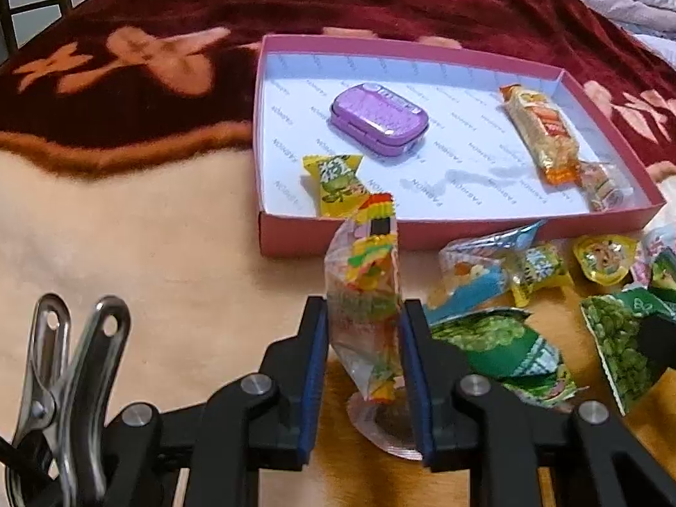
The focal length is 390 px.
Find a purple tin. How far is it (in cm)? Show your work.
Location: (387, 124)
Edge pixels: (337, 96), (417, 141)
Apparent size = √((417 − 337)² + (141 − 96)²) = 92 px
Actual size ≈ 6.0 cm
Depth = focal length × actual size / apparent size = 390 × 6.0 / 92 = 25.4 cm
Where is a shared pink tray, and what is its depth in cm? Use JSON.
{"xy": [469, 179], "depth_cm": 24.1}
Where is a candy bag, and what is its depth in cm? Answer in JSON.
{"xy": [541, 124], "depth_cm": 26.4}
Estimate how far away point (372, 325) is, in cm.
11.2
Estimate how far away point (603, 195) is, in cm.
23.6
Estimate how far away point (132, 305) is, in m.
0.16
